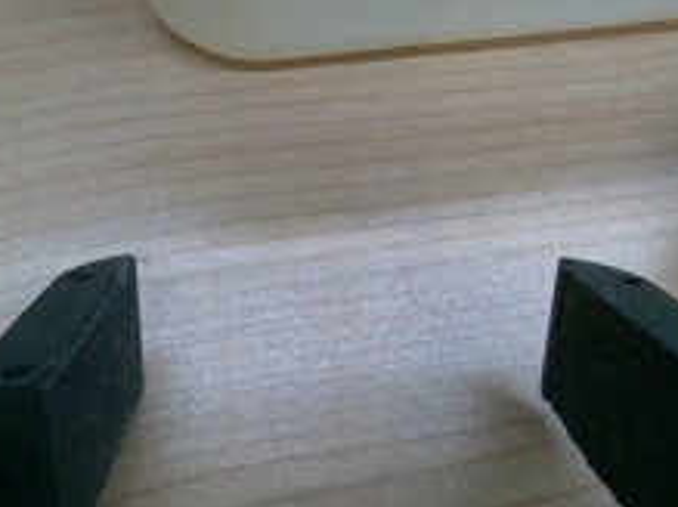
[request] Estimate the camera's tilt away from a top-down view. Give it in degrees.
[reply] 32
